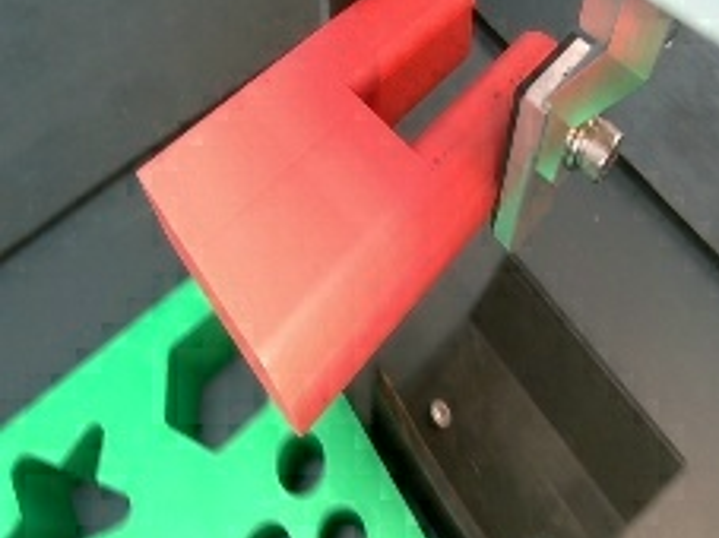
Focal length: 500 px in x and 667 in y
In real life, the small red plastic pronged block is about 11 centimeters long.
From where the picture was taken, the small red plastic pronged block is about 12 centimeters away.
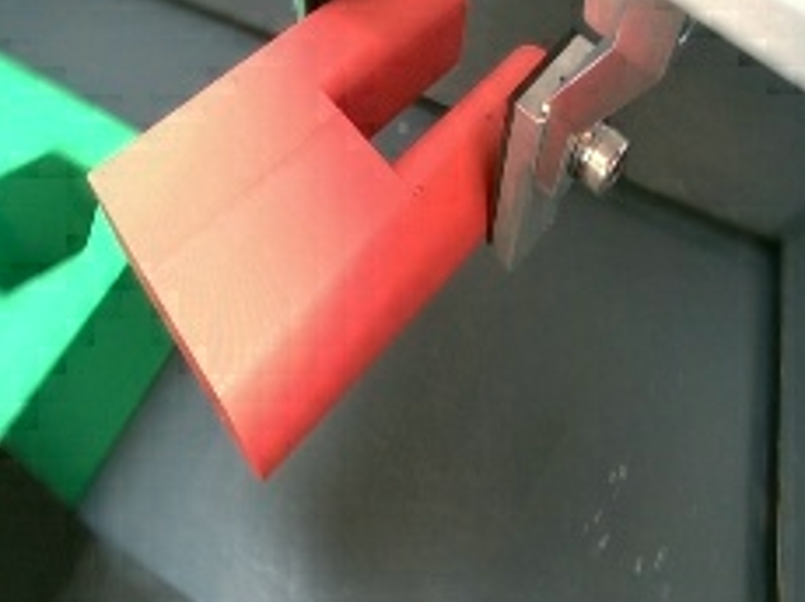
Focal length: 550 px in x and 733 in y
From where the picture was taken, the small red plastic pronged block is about 12 centimeters away.
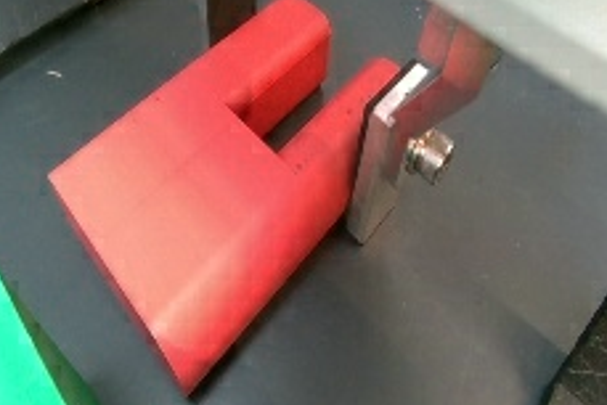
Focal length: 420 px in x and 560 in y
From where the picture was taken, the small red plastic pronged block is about 11 centimeters away.
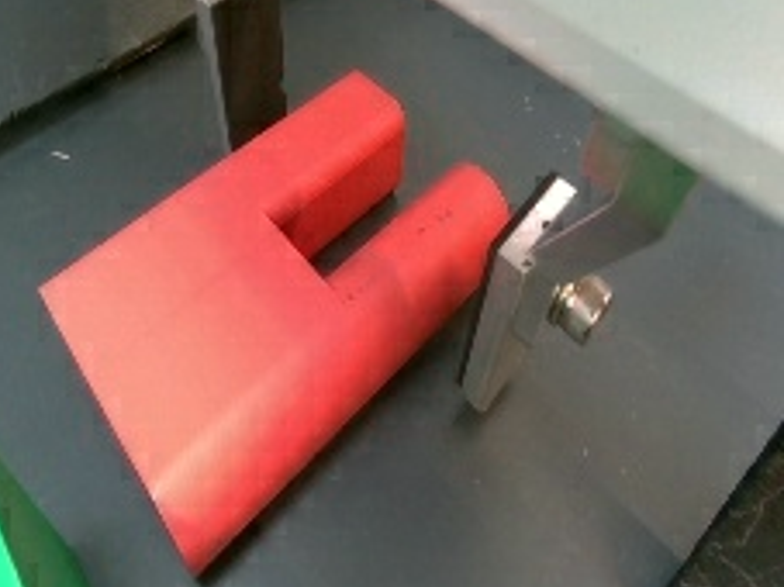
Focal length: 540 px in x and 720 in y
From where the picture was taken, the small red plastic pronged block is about 11 centimeters away.
